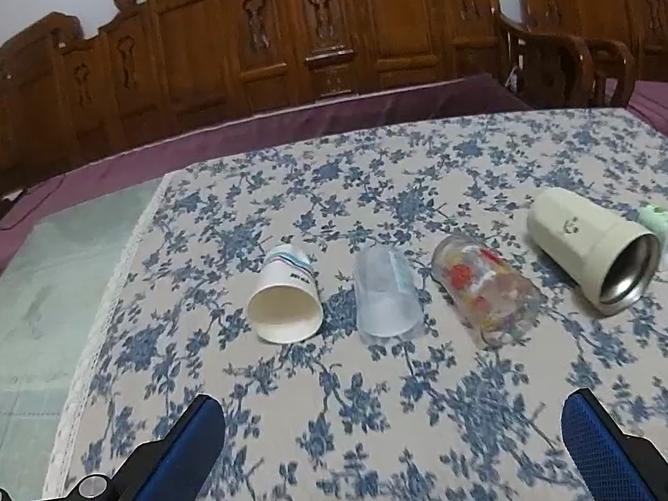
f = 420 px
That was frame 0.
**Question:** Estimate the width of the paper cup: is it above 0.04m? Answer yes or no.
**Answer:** yes

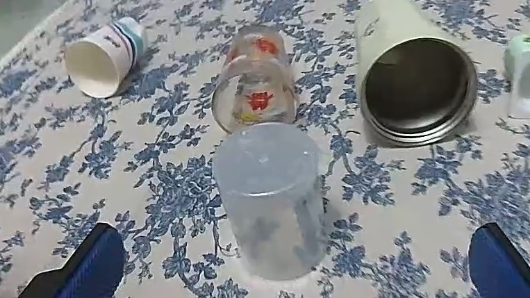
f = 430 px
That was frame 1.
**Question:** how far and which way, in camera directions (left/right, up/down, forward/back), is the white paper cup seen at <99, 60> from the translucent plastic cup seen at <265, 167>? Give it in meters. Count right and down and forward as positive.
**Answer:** -0.189, -0.081, 0.194

